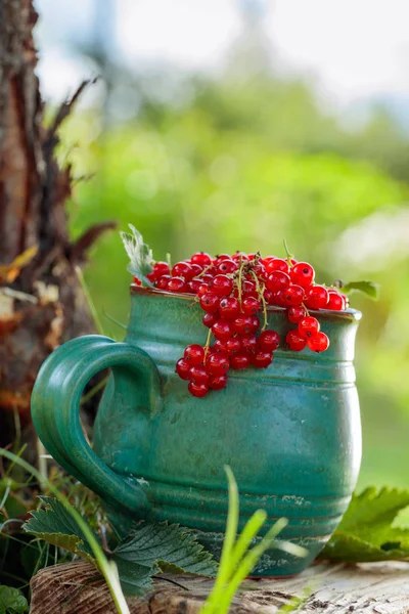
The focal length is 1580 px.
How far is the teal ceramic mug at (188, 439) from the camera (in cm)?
67.6
